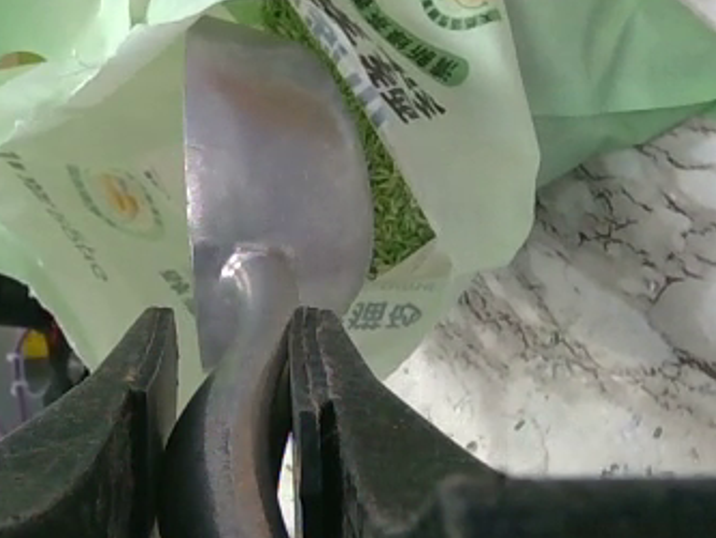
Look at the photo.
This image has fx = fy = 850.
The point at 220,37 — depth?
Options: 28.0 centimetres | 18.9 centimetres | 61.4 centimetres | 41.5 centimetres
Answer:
18.9 centimetres
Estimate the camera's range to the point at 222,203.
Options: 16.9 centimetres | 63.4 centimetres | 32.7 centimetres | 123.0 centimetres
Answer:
16.9 centimetres
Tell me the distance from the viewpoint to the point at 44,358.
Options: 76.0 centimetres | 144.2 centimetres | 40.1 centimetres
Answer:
76.0 centimetres
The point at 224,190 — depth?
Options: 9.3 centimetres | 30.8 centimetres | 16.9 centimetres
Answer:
16.9 centimetres
